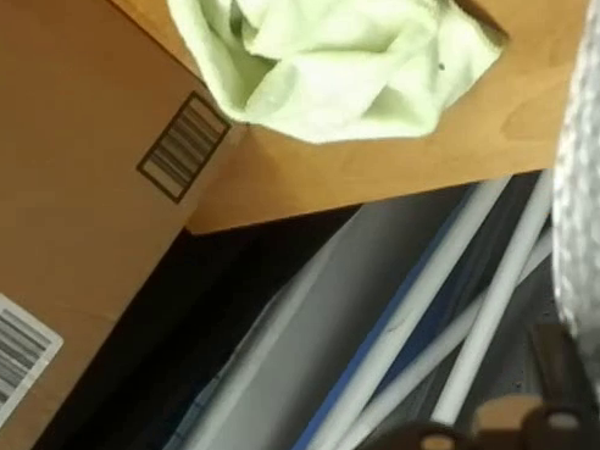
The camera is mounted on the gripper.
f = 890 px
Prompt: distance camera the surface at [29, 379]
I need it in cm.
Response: 56.6 cm

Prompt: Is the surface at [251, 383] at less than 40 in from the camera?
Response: no

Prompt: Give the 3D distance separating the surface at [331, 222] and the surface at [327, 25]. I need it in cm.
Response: 66.7 cm

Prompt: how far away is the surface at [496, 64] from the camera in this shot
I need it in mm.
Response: 501 mm

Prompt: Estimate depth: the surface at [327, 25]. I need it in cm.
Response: 46.3 cm

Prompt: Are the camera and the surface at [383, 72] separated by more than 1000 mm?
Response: no

